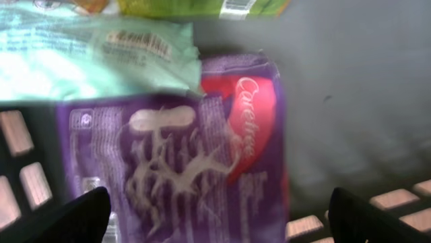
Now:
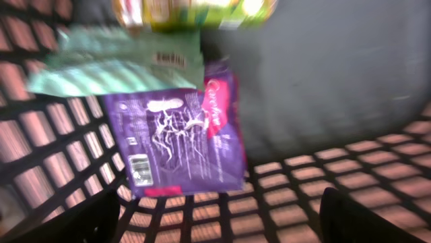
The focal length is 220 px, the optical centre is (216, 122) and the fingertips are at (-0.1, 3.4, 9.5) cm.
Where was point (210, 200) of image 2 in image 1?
out of view
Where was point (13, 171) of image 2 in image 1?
out of view
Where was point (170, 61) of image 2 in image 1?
[142, 42]
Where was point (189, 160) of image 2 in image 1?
[193, 224]
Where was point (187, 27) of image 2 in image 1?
[174, 10]
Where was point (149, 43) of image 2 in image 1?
[111, 21]
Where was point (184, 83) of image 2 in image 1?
[167, 79]
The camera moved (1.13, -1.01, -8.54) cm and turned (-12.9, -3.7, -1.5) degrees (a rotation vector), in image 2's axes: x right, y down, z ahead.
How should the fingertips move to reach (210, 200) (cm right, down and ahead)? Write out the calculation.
Match in image 1: out of view, so can't triangulate
Estimated depth ≈ 22.1 cm
Right of the camera = (x − centre x) × depth ÷ focal length = (210 − 216) × 22.1 ÷ 220 = -0.6 cm
Down from the camera = (y − centre y) × depth ÷ focal length = (200 − 122) × 22.1 ÷ 220 = 7.8 cm
Offset = (right, down, depth) − fingertips = (-0.6, 7.8, 22.1) − (-0.1, 3.4, 9.5) = (-0.5, 4.4, 12.6) cm
If I closed now, would that point be between the fingertips? no
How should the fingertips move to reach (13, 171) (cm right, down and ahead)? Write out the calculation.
Match in image 1: out of view, so can't triangulate
Estimated depth ≈ 13.8 cm
Right of the camera ≈ -13.0 cm
Down from the camera ≈ 3.1 cm
Offset = (right, down, depth) − fingertips = (-13.0, 3.1, 13.8) − (-0.1, 3.4, 9.5) = (-12.9, -0.3, 4.3) cm
If I closed now, would that point be between the fingertips? no
